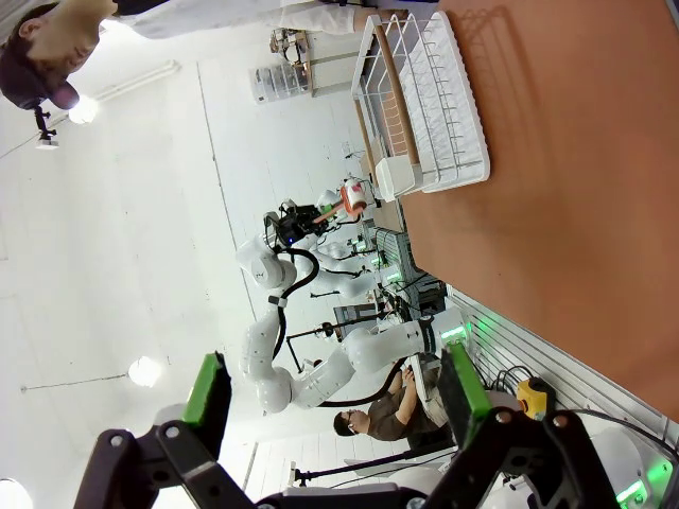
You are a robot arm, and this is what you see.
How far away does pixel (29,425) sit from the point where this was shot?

2.59 m.

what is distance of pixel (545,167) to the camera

0.43 m.

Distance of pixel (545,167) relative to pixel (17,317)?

4.41 m.

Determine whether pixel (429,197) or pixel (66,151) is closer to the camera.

Pixel (429,197).

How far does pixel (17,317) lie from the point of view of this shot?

2.90 m.

